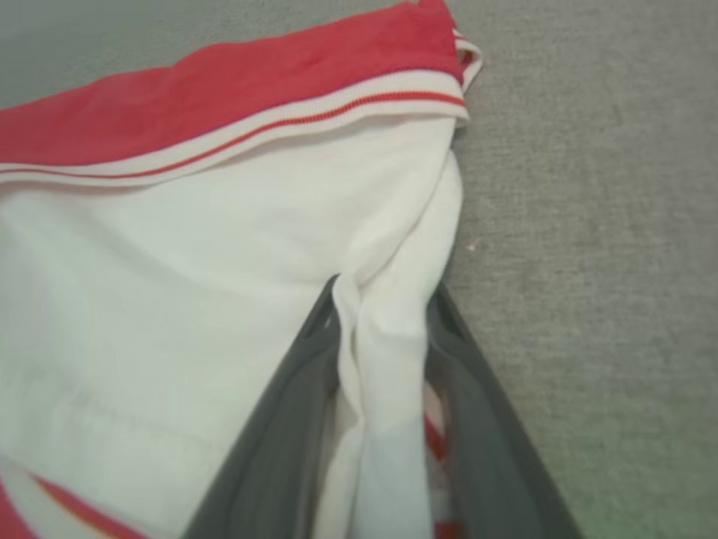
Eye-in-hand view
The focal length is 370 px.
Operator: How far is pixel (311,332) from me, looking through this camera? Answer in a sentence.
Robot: The depth is 8.6 cm.
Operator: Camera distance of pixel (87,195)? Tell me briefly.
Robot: About 12.2 cm from the camera.
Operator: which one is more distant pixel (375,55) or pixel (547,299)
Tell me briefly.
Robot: Probably pixel (375,55).
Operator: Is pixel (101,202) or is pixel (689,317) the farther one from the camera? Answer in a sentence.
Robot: It would be pixel (101,202).
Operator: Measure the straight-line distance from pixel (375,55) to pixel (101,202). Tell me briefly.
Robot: Approximately 10.0 cm.
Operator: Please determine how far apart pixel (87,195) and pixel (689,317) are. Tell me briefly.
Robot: Best guess: 17.2 cm.
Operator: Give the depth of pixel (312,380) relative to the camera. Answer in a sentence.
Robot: It's about 7.7 cm away.
